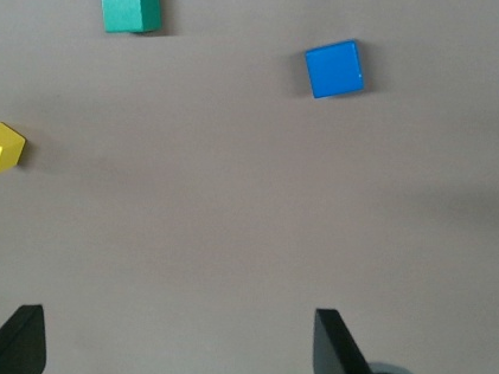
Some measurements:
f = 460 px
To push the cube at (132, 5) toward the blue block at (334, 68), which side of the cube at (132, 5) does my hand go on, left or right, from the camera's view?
left
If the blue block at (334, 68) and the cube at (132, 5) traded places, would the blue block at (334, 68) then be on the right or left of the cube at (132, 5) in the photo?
left
